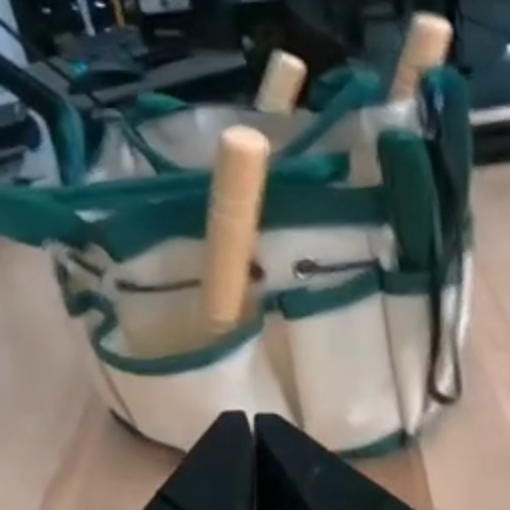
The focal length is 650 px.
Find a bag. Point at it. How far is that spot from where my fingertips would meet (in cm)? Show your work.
Where the fingertips would meet: at (261, 433), depth ≈ 10.9 cm
Bag: at (339, 357), depth ≈ 26.5 cm
Ahead = object depth - fingertip depth = 26.5 - 10.9 = 15.6 cm
Right of the fingertips ≈ 4.7 cm
Down from the fingertips ≈ -0.5 cm
Straight-line distance = √(ahead² + right² + down²) = √(15.6² + 4.7² + (-0.5)²) = 16.3 cm
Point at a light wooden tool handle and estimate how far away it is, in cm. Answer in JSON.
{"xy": [429, 41], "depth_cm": 27.9}
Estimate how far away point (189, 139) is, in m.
0.34
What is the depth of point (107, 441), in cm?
35.8
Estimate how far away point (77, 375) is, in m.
0.42
